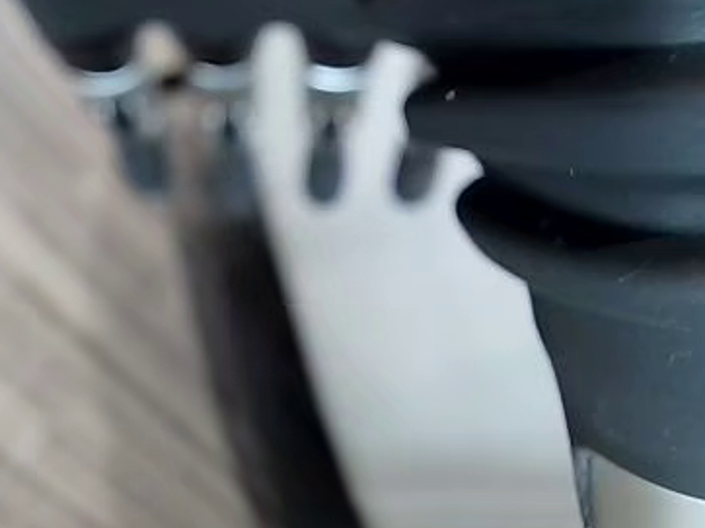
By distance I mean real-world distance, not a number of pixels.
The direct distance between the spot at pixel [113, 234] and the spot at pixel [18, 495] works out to 210 millimeters.
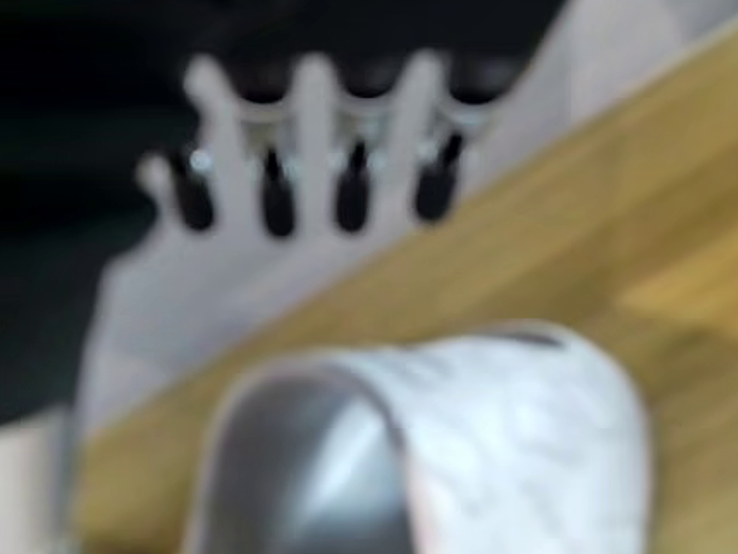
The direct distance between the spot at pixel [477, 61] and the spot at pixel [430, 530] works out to 63 millimeters.
